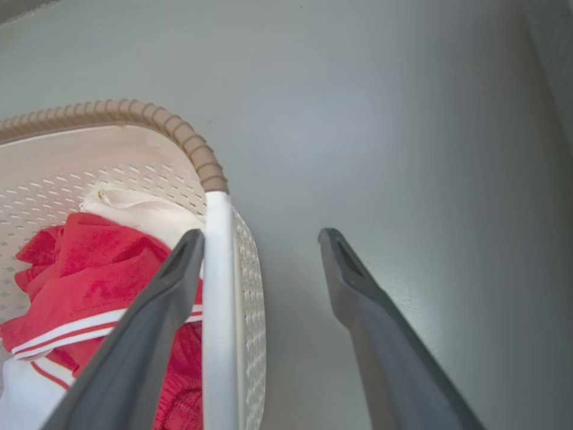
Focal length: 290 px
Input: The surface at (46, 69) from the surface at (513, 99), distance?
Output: They're about 20.6 in apart.
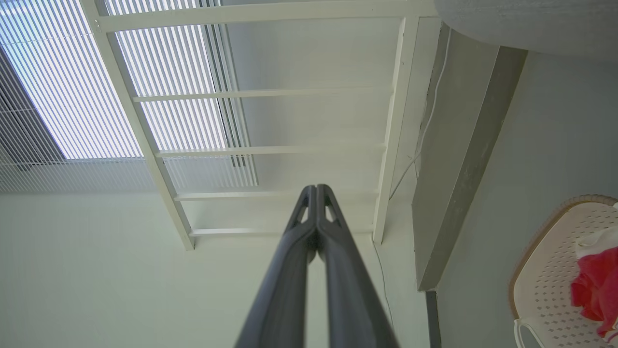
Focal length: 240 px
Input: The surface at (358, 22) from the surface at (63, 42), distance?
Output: They're about 40.7 in apart.
